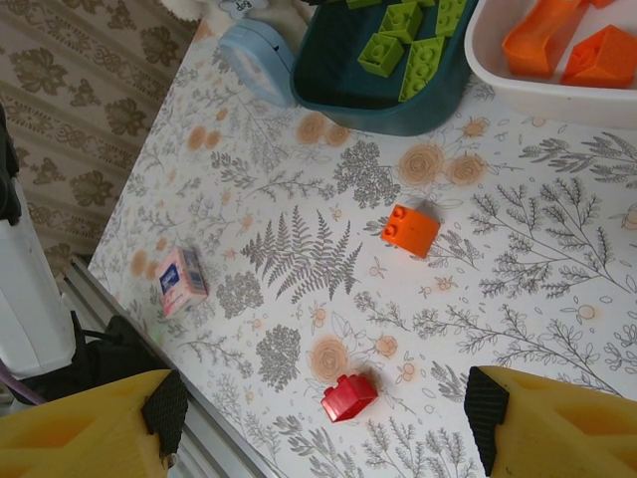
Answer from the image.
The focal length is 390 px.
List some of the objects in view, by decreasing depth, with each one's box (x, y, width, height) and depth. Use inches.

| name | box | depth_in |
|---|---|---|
| pink small box | [157, 248, 50, 71] | 17.8 |
| dark green plastic bin | [291, 0, 187, 136] | 16.3 |
| light blue alarm clock | [219, 19, 77, 89] | 15.5 |
| green toy block | [358, 34, 46, 44] | 14.9 |
| green toy block | [379, 1, 44, 43] | 14.6 |
| green toy block | [399, 37, 46, 66] | 14.2 |
| orange toy block | [381, 205, 59, 53] | 12.2 |
| red toy block | [321, 374, 57, 48] | 11.7 |
| white plastic bin | [465, 0, 172, 129] | 11.5 |
| orange toy block | [503, 0, 86, 78] | 11.2 |
| orange toy block | [560, 25, 77, 63] | 10.2 |

